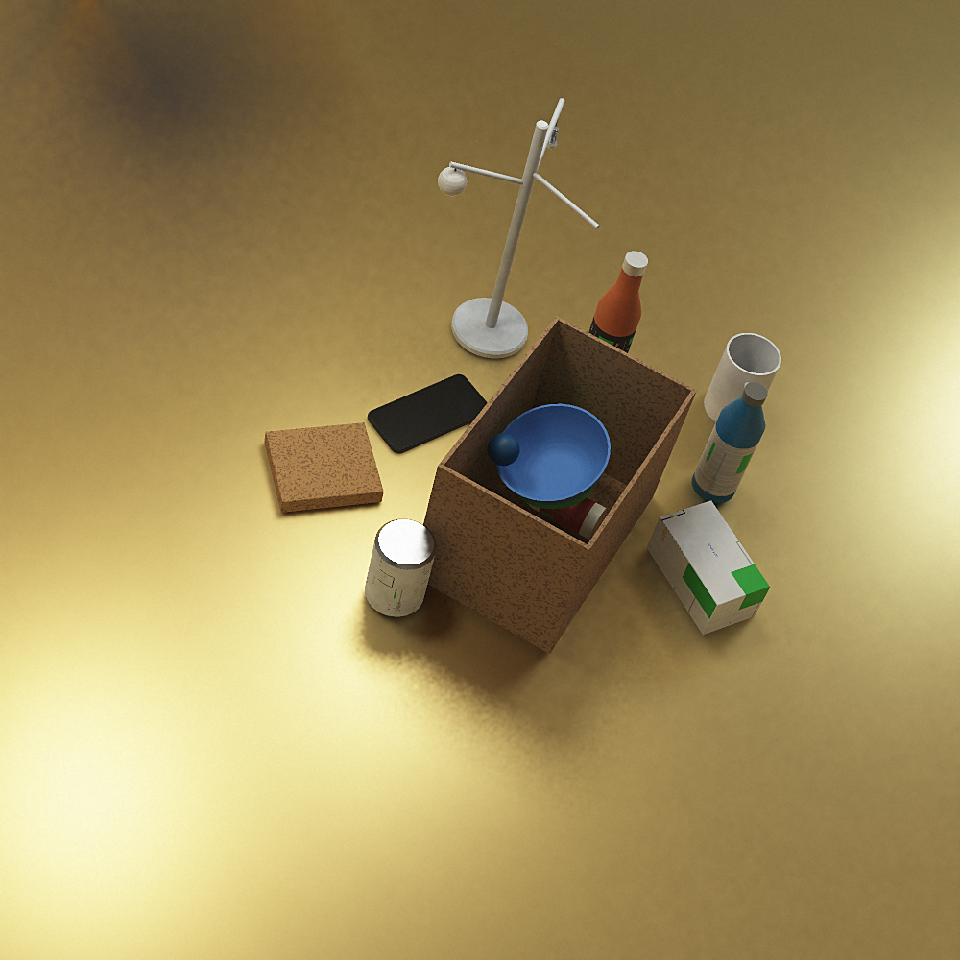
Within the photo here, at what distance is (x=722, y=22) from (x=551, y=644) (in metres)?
1.37

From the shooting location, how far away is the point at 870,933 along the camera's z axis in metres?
1.96

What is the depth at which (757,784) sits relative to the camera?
205.1cm

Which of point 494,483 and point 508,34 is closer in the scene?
point 494,483

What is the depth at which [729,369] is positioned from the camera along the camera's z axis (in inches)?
91.70

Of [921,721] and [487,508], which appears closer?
[487,508]

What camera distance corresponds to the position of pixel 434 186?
259.7cm

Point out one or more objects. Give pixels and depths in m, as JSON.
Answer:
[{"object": "bottle", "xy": [731, 445], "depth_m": 2.219}, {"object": "mug", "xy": [741, 370], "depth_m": 2.313}]

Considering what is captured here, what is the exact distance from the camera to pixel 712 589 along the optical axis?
2.13 m

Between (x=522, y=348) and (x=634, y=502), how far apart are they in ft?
1.29

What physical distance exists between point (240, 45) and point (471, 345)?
70.1 centimetres

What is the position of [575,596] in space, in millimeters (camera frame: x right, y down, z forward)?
(114, 139, 2055)

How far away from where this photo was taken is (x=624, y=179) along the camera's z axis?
268.4 cm

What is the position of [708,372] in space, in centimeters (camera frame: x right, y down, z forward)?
(32.5, -15.2, 245.6)

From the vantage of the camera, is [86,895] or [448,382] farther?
[448,382]

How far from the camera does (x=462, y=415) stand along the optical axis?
2.32m

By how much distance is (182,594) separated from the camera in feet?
6.81

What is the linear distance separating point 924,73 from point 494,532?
57.36 inches
